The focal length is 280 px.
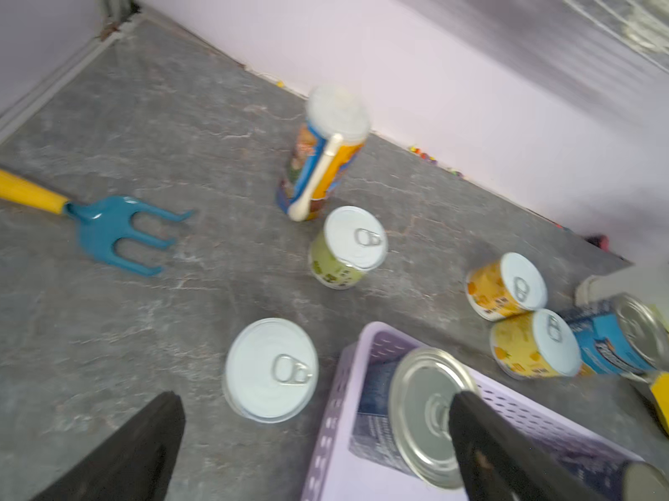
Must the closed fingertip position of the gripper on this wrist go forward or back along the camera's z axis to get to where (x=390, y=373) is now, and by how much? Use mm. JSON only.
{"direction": "forward", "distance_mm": 126}

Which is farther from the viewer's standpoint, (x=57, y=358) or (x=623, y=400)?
(x=623, y=400)

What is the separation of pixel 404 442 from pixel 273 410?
98 millimetres

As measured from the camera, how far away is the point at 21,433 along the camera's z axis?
7.73 inches

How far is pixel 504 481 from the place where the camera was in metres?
0.07

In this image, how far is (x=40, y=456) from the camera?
196 millimetres

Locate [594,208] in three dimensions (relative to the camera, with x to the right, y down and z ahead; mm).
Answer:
(505, -79, 596)

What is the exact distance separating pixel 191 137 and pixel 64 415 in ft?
1.00

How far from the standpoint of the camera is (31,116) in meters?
0.29

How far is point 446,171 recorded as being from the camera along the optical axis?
53.9 cm

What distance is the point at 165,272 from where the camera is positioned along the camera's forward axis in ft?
0.92

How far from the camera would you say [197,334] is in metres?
0.27

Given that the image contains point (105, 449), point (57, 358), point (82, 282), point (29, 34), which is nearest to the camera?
point (105, 449)

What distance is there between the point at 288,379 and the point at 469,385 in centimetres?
14.5

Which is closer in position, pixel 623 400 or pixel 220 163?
pixel 220 163

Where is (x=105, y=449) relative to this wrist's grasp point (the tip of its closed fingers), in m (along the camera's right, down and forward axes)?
(-0.050, -0.002, -0.029)

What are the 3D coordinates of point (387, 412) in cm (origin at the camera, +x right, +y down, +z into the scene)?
(3.7, 10.9, 20.9)

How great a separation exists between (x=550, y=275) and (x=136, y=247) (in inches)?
25.05

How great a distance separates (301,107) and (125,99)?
0.25 metres

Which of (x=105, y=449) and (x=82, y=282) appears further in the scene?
(x=82, y=282)

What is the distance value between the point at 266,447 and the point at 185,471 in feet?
0.23

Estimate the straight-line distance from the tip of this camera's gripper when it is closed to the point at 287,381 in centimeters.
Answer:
14.9

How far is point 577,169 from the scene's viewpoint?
0.54 metres

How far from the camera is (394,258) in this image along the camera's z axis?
408mm

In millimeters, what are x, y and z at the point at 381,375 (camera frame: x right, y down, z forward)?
(36, 93, 230)

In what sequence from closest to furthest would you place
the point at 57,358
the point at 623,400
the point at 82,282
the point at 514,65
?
1. the point at 57,358
2. the point at 82,282
3. the point at 514,65
4. the point at 623,400

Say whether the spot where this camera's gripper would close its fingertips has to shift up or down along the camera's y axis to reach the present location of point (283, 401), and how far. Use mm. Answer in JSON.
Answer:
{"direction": "down", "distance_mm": 64}
